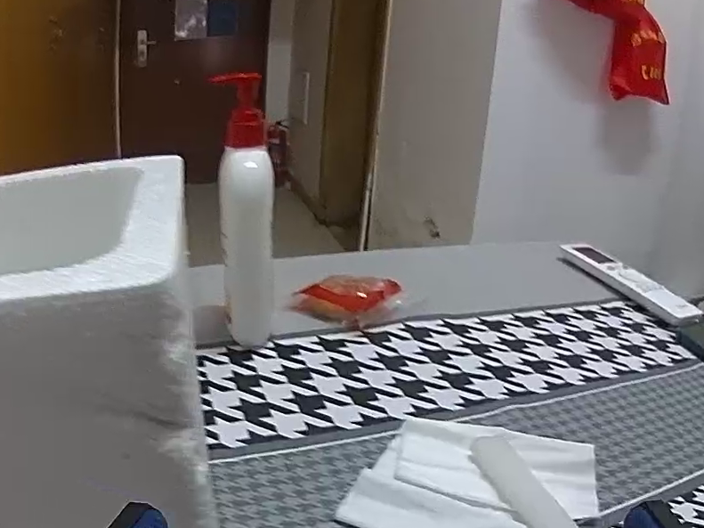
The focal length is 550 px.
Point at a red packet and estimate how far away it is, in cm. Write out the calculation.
Pixel: (349, 296)
Endpoints: (292, 298), (393, 303)
Span in pixels = √((393 − 292)² + (303 − 298)²) = 101 px
Physical span ≈ 8.7 cm
Distance = focal length × physical span ÷ span in pixels = 550 × 8.7 ÷ 101 = 47.4 cm
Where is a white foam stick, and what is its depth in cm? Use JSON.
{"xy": [537, 519], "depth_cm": 27.0}
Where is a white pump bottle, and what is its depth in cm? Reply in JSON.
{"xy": [248, 253], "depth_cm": 36.8}
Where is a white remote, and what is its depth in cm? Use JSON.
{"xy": [630, 278], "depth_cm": 55.6}
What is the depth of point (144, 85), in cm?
310.6
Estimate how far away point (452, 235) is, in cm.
162.0
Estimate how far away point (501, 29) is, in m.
1.223
